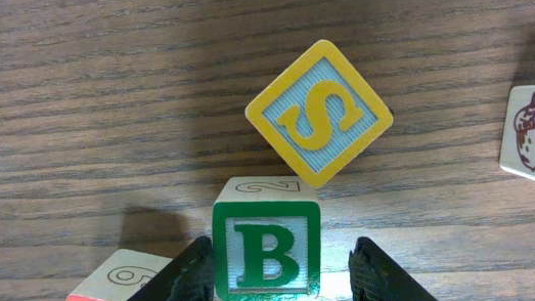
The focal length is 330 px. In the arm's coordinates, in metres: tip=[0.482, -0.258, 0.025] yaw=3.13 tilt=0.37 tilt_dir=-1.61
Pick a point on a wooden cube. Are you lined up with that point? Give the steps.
Wooden cube: at (267, 210)
Spot straight below the gripper: (276, 256)
Error right in the picture ~ -0.002 m
Error up in the picture ~ 0.015 m
Picture right, in the arm's axes = (cos(yaw), sin(yaw)) = (cos(3.13), sin(3.13)) = (-1.000, 0.012)
Picture up, in the arm's axes = (-sin(yaw), cos(yaw)) = (-0.012, -1.000)
Move = error right * picture right + error up * picture up = -0.002 * (-1.000, 0.012) + 0.015 * (-0.012, -1.000) = (0.002, -0.015) m
New position = tip + move = (0.482, -0.258) + (0.002, -0.015) = (0.484, -0.273) m
Length of the move = sqrt(0.002**2 + (-0.015)**2) = 0.015 m
Lined up (within 0.02 m)? 0.015 < 0.02, so yes
